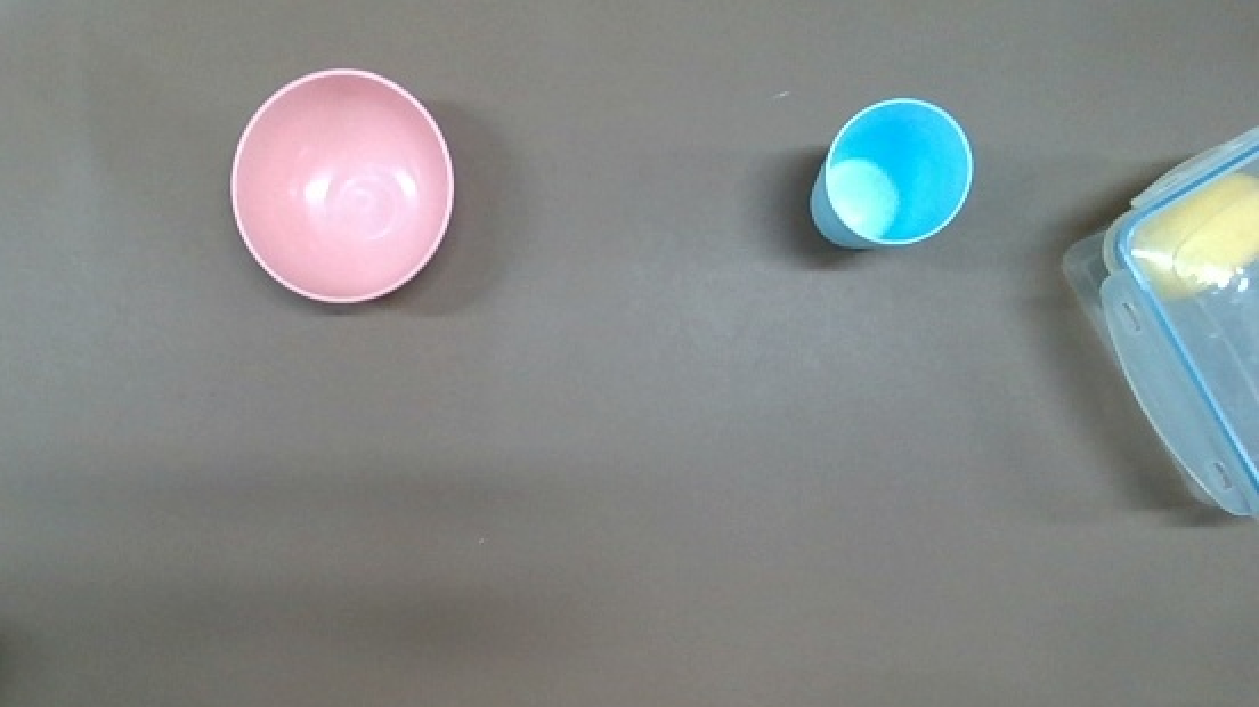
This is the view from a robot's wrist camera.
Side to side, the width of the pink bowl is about 13.2 cm.
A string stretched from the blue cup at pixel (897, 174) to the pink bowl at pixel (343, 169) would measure 34.0 cm.
